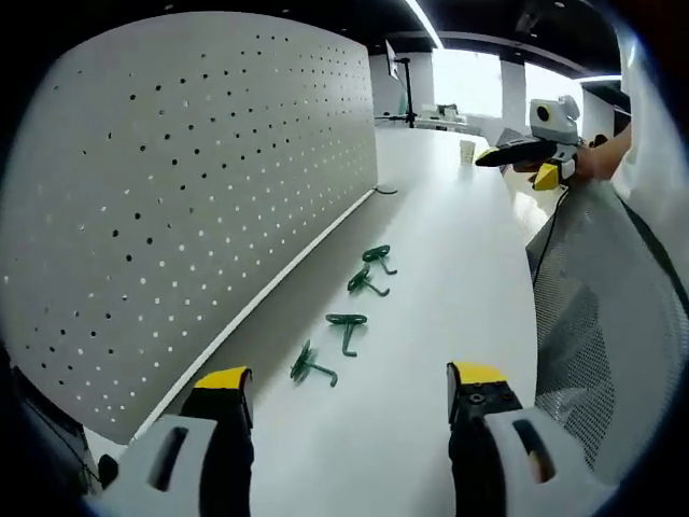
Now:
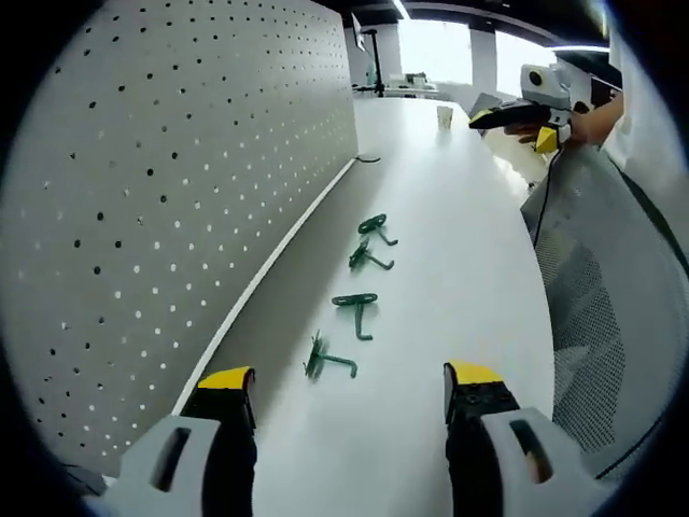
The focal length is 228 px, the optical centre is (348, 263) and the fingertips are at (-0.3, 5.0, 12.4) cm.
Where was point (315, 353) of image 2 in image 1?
[302, 361]
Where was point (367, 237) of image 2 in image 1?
[368, 265]
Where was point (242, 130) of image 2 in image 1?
[264, 157]
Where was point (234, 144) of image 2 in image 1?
[256, 169]
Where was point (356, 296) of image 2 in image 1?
[349, 316]
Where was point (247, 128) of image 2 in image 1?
[268, 156]
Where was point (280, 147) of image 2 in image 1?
[298, 174]
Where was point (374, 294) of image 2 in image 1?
[364, 317]
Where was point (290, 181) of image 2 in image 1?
[305, 206]
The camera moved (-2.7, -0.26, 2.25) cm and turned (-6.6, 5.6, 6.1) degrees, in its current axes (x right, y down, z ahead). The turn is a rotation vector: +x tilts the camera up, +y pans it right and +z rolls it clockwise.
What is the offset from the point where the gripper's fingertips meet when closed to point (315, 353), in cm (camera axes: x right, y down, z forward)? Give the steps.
Match in image 1: (302, 361)
Lens distortion: small
Without the rotation = (302, 361) rotated by (6.6, -5.6, -6.1) degrees = (290, 338)
Disparity in x = 290 − 315 = -25 px
Pixels from centre = 290 − 348 = -58 px
Depth = (focal length × move right − pixels from centre × move ahead) ÷ disparity = (228 × (-2.7) − (-58) × 2.25) ÷ (-25) = (-615.6 − (-130.5)) ÷ (-25) = -485.1 ÷ (-25) = 19.4 cm
Right of the camera ≈ -3.0 cm
Down from the camera ≈ 8.2 cm
Offset = (right, down, depth) − fingertips = (-3.0, 8.2, 19.4) − (-0.3, 5.0, 12.4) = (-2.7, 3.2, 7.0) cm
Between the fingers? no
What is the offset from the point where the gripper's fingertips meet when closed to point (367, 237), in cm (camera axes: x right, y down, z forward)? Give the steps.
Match in image 1: (368, 265)
Lens distortion: small
Without the rotation = (368, 265) rotated by (6.6, -5.6, -6.1) degrees = (344, 238)
Disparity in x = 344 − 367 = -23 px
Pixels from centre = 344 − 348 = -4 px
Depth = (focal length × move right − pixels from centre × move ahead) ÷ disparity = (228 × (-2.7) − (-4) × 2.25) ÷ (-23) = (-615.6 − (-9)) ÷ (-23) = -606.6 ÷ (-23) = 26.4 cm
Right of the camera = (x − centre x) × depth ÷ focal length = (367 − 348) × 26.4 ÷ 228 = 2.2 cm
Down from the camera = (y − centre y) × depth ÷ focal length = (237 − 263) × 26.4 ÷ 228 = -3.0 cm
Offset = (right, down, depth) − fingertips = (2.2, -3.0, 26.4) − (-0.3, 5.0, 12.4) = (2.5, -8.0, 14.0) cm
Between the fingers? no
